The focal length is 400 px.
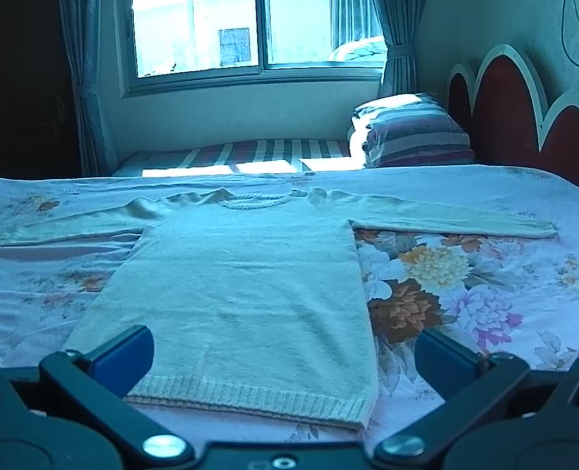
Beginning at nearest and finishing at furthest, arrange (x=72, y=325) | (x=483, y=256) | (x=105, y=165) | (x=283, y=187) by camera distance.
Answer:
(x=72, y=325), (x=483, y=256), (x=283, y=187), (x=105, y=165)

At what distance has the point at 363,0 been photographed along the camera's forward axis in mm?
2158

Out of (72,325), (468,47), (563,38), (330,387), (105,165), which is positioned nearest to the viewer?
(330,387)

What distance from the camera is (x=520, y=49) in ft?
4.78

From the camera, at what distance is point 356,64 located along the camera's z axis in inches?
91.17

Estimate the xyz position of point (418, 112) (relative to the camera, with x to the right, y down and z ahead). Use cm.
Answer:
(59.8, -56.7, 175.1)

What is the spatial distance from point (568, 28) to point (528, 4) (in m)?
0.41

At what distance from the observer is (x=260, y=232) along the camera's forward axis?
27.06 inches

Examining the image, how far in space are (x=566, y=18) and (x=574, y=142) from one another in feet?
1.44

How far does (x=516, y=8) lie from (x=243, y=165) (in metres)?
1.56

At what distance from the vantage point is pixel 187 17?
2218mm

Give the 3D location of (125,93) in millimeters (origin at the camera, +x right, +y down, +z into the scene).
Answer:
(-1029, -896, 2304)

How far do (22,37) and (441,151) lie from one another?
265.7 cm

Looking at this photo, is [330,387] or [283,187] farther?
[283,187]

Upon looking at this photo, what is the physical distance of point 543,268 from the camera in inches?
21.16

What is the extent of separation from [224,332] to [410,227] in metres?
0.39

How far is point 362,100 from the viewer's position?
2324mm

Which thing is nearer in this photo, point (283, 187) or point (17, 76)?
point (283, 187)

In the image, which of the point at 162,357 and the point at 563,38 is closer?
the point at 162,357

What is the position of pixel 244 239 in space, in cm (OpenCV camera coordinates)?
(-7.3, 0.8, 66.7)

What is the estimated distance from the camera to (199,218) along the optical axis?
76.2 cm

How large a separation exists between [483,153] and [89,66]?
224.3 cm

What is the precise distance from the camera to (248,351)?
1.408ft
